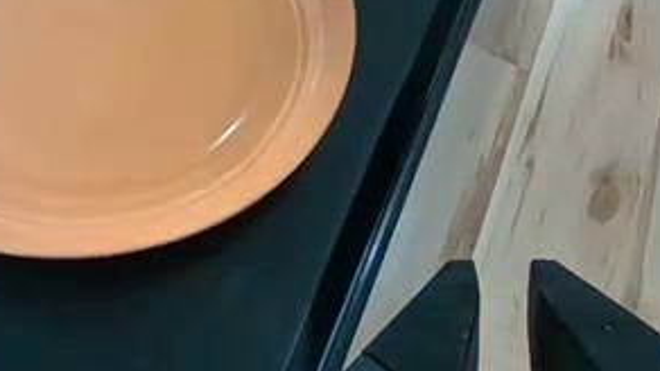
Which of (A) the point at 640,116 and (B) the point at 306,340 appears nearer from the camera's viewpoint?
(B) the point at 306,340

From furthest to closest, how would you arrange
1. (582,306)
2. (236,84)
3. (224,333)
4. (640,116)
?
1. (640,116)
2. (236,84)
3. (224,333)
4. (582,306)

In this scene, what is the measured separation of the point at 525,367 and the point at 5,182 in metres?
0.257

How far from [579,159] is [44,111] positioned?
0.282 metres

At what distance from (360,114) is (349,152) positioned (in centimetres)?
2.4

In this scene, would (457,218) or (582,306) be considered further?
(457,218)

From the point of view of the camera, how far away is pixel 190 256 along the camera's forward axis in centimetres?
35.3

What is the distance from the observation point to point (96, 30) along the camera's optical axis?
1.247ft

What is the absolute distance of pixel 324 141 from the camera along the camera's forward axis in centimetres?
38.6

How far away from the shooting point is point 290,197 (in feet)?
1.219

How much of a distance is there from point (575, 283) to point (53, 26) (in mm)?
338

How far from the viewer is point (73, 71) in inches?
14.55

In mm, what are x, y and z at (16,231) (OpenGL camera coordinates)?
(-125, -19, -320)

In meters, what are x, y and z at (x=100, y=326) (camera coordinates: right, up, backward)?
(-0.097, -0.061, -0.336)

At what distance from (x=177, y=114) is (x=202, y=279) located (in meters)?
0.082

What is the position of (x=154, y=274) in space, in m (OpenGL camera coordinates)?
(-0.077, -0.040, -0.348)

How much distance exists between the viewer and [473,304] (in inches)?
3.49

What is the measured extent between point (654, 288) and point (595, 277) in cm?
3.7

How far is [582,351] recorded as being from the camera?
0.074 meters

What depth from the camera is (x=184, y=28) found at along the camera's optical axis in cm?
38.9

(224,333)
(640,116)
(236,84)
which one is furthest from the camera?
(640,116)

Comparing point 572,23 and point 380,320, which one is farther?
point 572,23

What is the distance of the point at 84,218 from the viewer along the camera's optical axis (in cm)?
33.6
